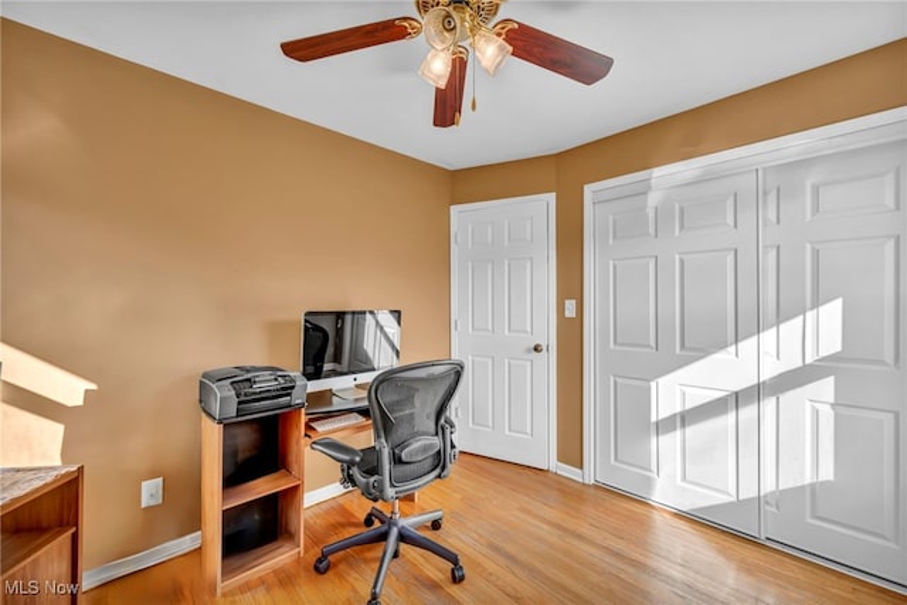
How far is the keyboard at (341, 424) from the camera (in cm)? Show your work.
Edges: (309, 428), (365, 417)
Physical span ≈ 32.4 cm
Span in pixels = sqrt((365 - 309)^2 + (428 - 417)^2) = 57 px
Focal length ≈ 390 px
Distance = focal length * physical span / span in pixels = 390 * 32.4 / 57 = 221.7 cm
